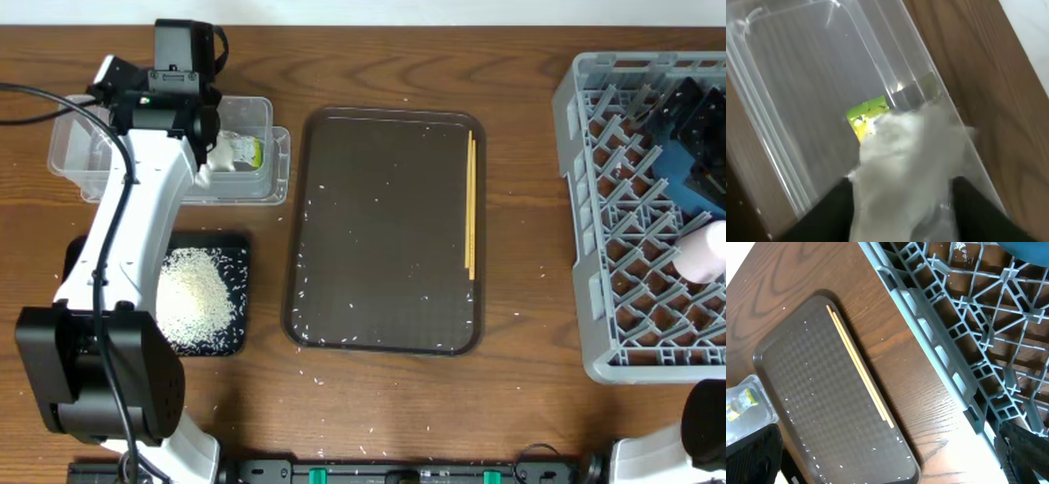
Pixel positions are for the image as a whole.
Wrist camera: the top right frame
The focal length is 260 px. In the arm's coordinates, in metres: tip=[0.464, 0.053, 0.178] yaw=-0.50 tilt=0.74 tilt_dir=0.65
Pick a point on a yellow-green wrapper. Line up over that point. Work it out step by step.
Yellow-green wrapper: pixel (865, 114)
Where the gripper would land: (836, 166)
Error right in the picture: about 0.022 m
Error up in the picture: about 0.051 m
Picture right, in the arm's axes = (cos(yaw), sin(yaw)) = (cos(-0.50), sin(-0.50)) = (0.878, -0.479)
Picture up, in the arm's axes = (-sin(yaw), cos(yaw)) = (0.479, 0.878)
Move = error right * picture right + error up * picture up = 0.022 * (0.878, -0.479) + 0.051 * (0.479, 0.878) = (0.044, 0.034) m
New position = tip + move = (0.464, 0.053) + (0.044, 0.034) = (0.508, 0.087) m
Distance to move = sqrt(0.044^2 + 0.034^2) = 0.056 m
Already lined up (within 0.02 m)? 0.056 >= 0.02, so no
